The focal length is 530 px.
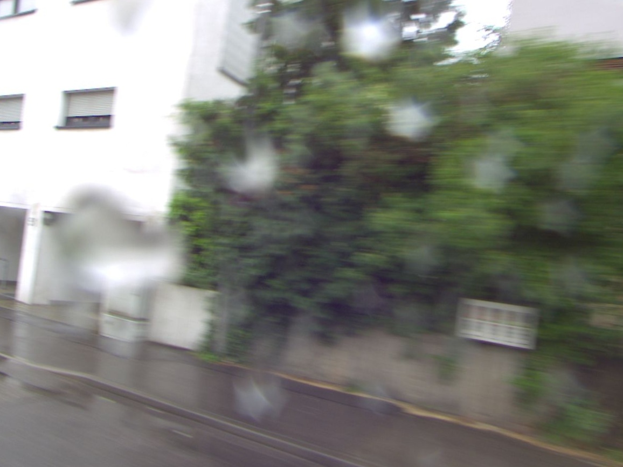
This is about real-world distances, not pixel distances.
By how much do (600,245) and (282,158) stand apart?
362cm

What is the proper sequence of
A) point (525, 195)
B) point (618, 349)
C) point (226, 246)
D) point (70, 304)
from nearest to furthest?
point (525, 195) → point (618, 349) → point (226, 246) → point (70, 304)

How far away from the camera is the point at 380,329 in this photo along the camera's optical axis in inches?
275

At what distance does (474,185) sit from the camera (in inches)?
195

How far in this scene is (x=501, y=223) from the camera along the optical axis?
5.61 meters

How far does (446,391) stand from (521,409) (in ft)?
2.77

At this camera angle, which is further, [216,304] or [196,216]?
[196,216]

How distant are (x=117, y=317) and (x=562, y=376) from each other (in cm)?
674

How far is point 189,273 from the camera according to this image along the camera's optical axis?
333 inches

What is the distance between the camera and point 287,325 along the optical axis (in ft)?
24.8

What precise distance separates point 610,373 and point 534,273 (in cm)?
144

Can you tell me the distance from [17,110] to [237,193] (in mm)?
8789

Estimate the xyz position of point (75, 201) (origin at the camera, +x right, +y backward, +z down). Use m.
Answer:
(-5.29, -11.71, -0.69)

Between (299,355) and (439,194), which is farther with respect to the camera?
(299,355)

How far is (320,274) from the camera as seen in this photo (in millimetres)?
7111

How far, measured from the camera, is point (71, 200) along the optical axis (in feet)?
38.6

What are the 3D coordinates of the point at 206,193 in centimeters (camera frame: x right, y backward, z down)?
(-149, -752, -54)

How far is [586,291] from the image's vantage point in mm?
5130

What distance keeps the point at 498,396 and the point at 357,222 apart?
2.58 metres

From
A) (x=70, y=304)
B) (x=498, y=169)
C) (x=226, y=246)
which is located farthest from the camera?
(x=70, y=304)

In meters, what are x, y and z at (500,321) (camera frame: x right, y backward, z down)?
(2.19, -6.23, 0.99)

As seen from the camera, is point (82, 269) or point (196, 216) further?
point (82, 269)

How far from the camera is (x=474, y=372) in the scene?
251 inches
